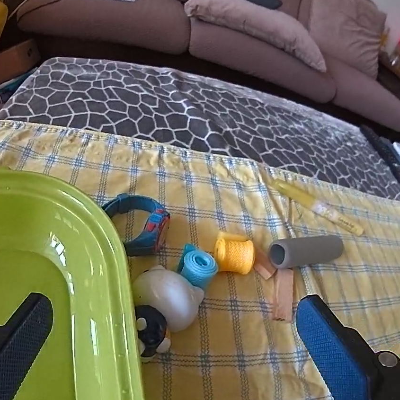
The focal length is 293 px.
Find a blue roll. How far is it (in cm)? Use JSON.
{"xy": [198, 265], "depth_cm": 21.0}
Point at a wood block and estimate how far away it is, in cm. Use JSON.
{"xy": [284, 302], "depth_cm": 23.4}
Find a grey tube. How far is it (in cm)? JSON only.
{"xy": [307, 250], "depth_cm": 25.5}
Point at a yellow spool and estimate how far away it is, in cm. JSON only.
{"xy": [235, 255], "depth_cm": 23.2}
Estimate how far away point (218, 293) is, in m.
0.23
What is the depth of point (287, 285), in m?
0.25
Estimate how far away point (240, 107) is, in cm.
46.6
